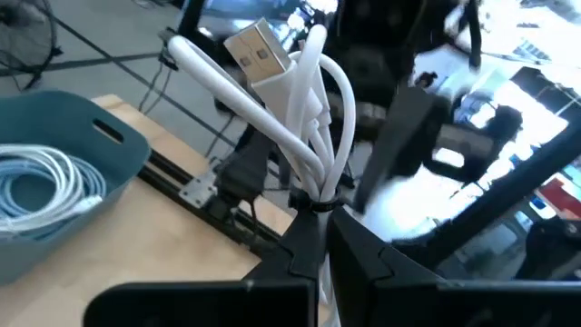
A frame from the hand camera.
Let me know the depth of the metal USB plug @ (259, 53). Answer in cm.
8.7 cm.

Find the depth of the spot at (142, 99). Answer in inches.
Estimated at 89.2 in.

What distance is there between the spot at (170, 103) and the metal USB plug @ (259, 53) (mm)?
2595 mm or so.

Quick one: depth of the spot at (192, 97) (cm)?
Roughly 267.8 cm from the viewpoint.

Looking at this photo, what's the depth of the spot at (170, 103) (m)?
Somewhere near 2.428 m.

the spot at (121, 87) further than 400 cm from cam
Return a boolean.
false

